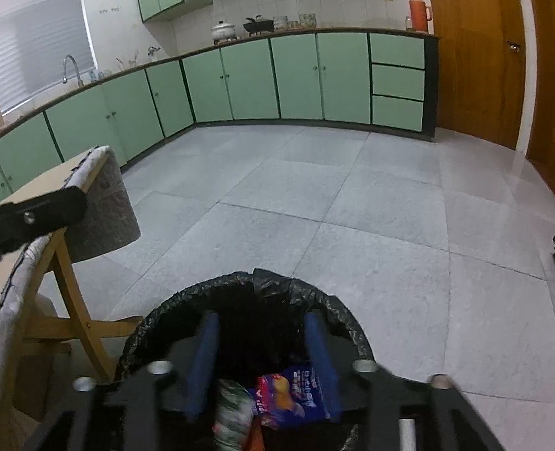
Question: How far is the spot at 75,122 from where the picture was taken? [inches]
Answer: 51.8 in

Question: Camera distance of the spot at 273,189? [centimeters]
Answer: 121.6 cm

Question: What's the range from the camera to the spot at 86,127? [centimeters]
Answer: 140.9 cm

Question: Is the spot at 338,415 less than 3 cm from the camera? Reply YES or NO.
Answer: NO

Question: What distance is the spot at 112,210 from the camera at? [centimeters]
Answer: 52.8 cm

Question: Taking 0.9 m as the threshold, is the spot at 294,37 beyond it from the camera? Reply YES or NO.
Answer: YES

